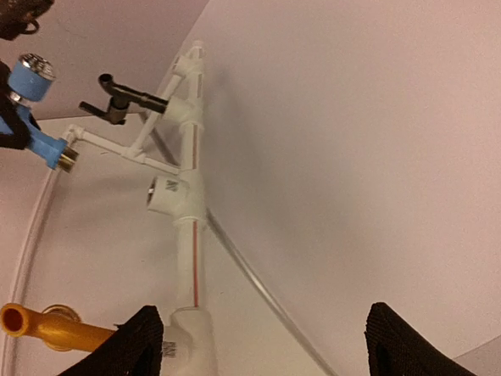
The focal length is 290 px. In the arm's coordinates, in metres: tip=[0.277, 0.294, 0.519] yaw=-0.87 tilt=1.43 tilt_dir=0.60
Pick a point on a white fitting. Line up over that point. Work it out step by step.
White fitting: pixel (189, 333)
Going straight down, the gripper lands: below the picture
Gap right in the picture ~ 0.015 m
Gap up in the picture ~ 0.033 m
Picture right, in the arm's axes = (cos(yaw), sin(yaw)) = (cos(-0.87), sin(-0.87)) = (0.645, -0.764)
Picture up, in the arm's axes = (-sin(yaw), cos(yaw)) = (0.764, 0.645)
Move = gap right * picture right + gap up * picture up = 0.015 * (0.645, -0.764) + 0.033 * (0.764, 0.645) = (0.035, 0.010) m
Goal = tip + move = (0.277, 0.294) + (0.035, 0.010) = (0.312, 0.304) m
Distance to move = sqrt(0.035**2 + 0.010**2) = 0.036 m
Lined up before moving (within 0.02 m)? 0.036 >= 0.02, so no
